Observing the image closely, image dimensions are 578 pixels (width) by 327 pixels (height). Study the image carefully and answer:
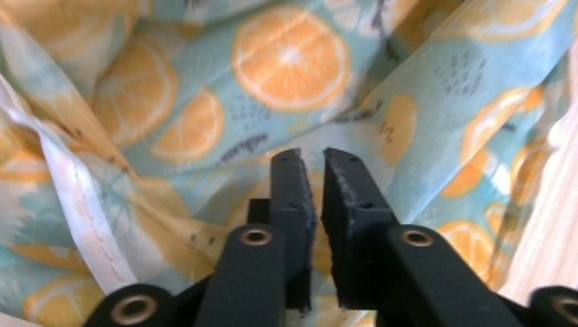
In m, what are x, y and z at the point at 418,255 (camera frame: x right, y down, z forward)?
(0.022, 0.016, 0.064)

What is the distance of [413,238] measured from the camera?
0.071m

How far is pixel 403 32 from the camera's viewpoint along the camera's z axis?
175 mm

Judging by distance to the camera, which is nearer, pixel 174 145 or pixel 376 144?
pixel 376 144

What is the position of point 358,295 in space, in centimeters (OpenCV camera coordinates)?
(1.4, 2.7, 7.5)

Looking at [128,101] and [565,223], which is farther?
[565,223]

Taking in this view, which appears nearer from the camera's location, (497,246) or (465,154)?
(465,154)

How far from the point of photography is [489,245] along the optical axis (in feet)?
0.488

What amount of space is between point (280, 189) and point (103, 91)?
0.092 meters

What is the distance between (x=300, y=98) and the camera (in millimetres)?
154

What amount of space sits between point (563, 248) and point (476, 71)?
0.106 m

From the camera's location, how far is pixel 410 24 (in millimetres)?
177

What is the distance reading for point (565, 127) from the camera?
0.599 feet

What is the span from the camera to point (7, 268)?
91 millimetres

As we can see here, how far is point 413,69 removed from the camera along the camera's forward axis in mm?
111

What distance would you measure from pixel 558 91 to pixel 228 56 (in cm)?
16.6

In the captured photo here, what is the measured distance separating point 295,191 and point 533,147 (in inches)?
5.62

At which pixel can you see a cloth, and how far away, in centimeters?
(287, 56), 15.7 centimeters
